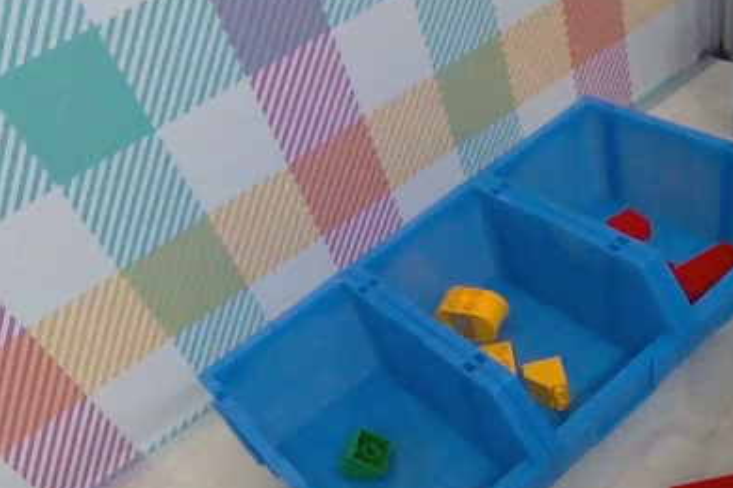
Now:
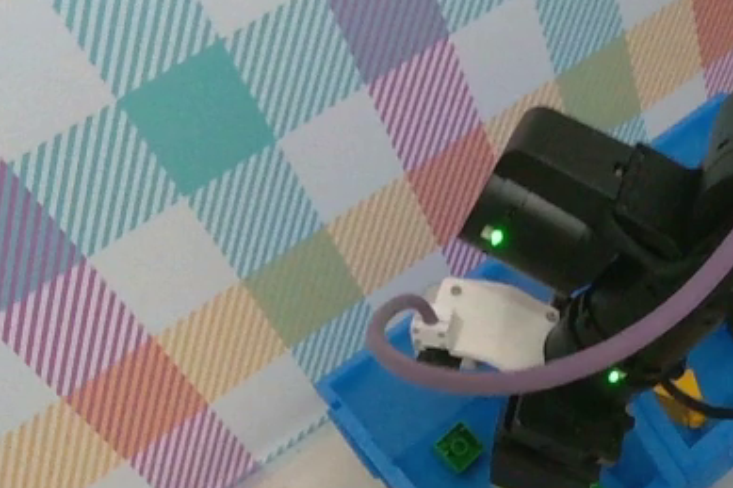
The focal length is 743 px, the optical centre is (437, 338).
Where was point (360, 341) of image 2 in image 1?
[244, 331]
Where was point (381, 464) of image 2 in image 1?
[266, 452]
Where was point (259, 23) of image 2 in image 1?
[135, 11]
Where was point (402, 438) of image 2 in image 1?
[286, 426]
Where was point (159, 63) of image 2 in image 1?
[28, 48]
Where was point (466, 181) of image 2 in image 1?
[349, 174]
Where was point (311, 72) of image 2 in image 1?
[191, 62]
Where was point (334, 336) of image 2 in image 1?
[217, 325]
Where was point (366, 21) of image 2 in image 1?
[247, 13]
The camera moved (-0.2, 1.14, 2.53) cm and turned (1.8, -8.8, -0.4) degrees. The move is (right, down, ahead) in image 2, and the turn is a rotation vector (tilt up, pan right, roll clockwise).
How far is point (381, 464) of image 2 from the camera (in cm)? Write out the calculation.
In image 1: (266, 452)
Lens distortion: small
Corrected for the turn = (266, 452) rotated by (-1.8, 8.8, 0.4) degrees = (382, 472)
Disparity in y = 472 − 464 = 8 px, too small to triangulate
Depth by eye ≈ 50.4 cm
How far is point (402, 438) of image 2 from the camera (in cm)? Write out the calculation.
In image 1: (286, 426)
Lens distortion: small
Corrected for the turn = (286, 426) rotated by (-1.8, 8.8, 0.4) degrees = (401, 447)
Disparity in y = 447 − 438 = 9 px, too small to triangulate
Depth by eye ≈ 63.3 cm
